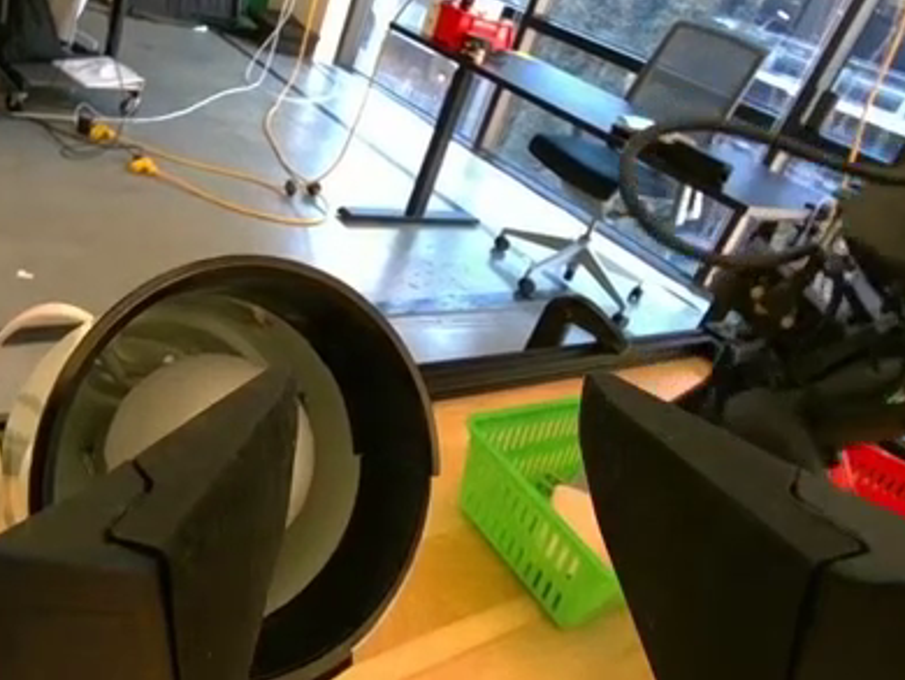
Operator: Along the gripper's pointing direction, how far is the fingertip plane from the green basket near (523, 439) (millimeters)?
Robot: Approx. 292 millimeters
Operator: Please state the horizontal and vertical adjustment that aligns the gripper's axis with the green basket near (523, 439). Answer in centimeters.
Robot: 8.3 centimeters right, then 19.2 centimeters down
